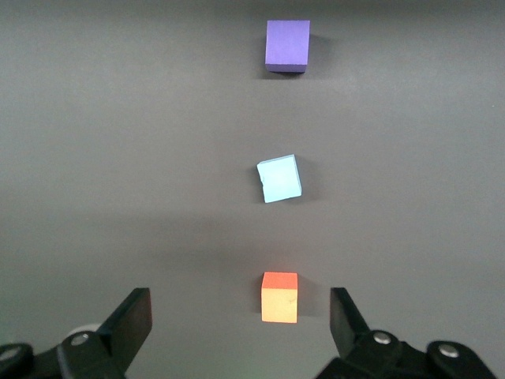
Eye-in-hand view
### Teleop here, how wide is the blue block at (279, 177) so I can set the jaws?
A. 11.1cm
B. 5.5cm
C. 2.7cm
B

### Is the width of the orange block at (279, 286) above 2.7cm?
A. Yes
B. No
A

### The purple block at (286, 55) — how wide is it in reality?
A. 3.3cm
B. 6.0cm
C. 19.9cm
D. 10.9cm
B

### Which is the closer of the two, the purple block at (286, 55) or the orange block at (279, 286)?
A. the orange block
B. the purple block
B

